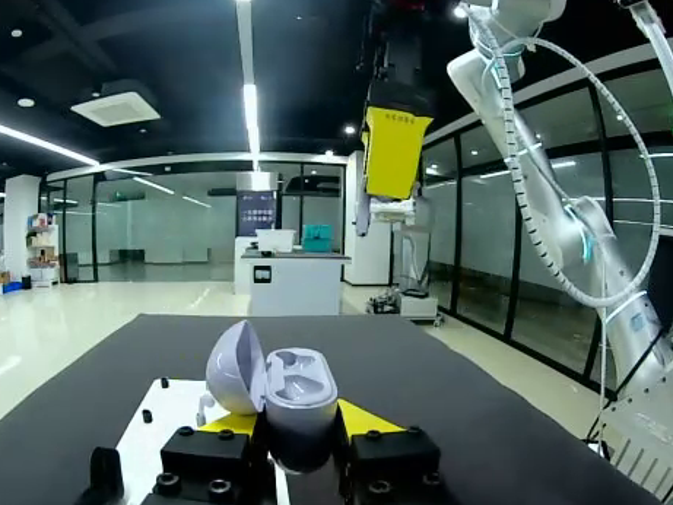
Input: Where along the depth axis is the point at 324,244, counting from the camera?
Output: Depth: 3.02 m.
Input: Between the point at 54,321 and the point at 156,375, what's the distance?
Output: Around 3.28 m, point to point.
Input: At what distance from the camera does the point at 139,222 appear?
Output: I'd say 4.57 m.
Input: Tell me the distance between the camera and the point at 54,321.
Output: Its depth is about 2.16 m.
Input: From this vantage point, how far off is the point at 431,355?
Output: Roughly 0.51 m.
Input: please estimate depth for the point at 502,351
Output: Around 2.33 m.
